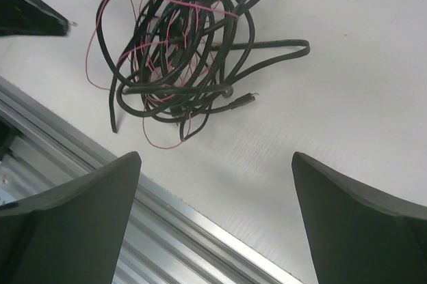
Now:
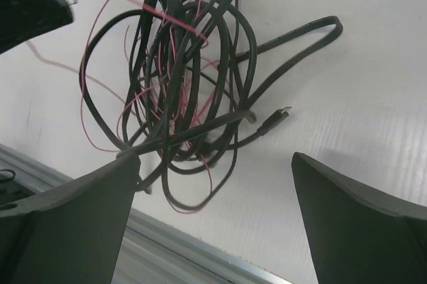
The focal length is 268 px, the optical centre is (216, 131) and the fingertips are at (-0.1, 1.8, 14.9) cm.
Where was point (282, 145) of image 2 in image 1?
[242, 122]
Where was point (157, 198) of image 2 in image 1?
[122, 137]
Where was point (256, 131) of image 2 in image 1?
[228, 104]
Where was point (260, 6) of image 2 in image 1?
[258, 14]
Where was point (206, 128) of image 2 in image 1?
[200, 90]
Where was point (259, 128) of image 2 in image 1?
[231, 103]
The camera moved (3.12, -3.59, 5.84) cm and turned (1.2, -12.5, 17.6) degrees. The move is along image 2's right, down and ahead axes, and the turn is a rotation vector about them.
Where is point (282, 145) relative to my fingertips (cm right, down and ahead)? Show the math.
In image 1: (242, 122)
Lens distortion: small
With the camera's turn undone = (242, 122) rotated by (-1.2, 12.5, -17.6) degrees = (299, 110)
Disparity in y = 110 - 145 = -35 px
Pixels from centre = 110 - 131 = -21 px
Depth = (focal length × move down - pixels from centre × move ahead) / disparity = (268 × (-3.59) - (-21) × 5.84) / (-35) = (-962.12 - (-122.64)) / (-35) = -839.48 / (-35) = 24.0 cm
Right of the camera = (x - centre x) × depth / focal length = (282 - 216) × 24.0 / 268 = 5.9 cm
Down from the camera = (y - centre y) × depth / focal length = (145 - 131) × 24.0 / 268 = 1.3 cm
From the fingertips = (right, down, depth) - fingertips = (5.9, 1.3, 24.0) - (-0.1, 1.8, 14.9) = (6.0, -0.5, 9.1) cm
Between the fingers? no
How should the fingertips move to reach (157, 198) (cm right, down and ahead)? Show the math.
In image 1: (122, 137)
Lens distortion: small
With the camera's turn undone = (122, 137) rotated by (-1.2, 12.5, -17.6) degrees = (190, 160)
Disparity in y = 160 - 198 = -38 px
Pixels from centre = 160 - 131 = 29 px
Depth = (focal length × move down - pixels from centre × move ahead) / disparity = (268 × (-3.59) - 29 × 5.84) / (-38) = (-962.12 - 169.36) / (-38) = -1131.48 / (-38) = 29.8 cm
Right of the camera = (x - centre x) × depth / focal length = (157 - 216) × 29.8 / 268 = -6.6 cm
Down from the camera = (y - centre y) × depth / focal length = (198 - 131) × 29.8 / 268 = 7.5 cm
From the fingertips = (right, down, depth) - fingertips = (-6.6, 7.5, 29.8) - (-0.1, 1.8, 14.9) = (-6.5, 5.7, 14.9) cm
Between the fingers? no
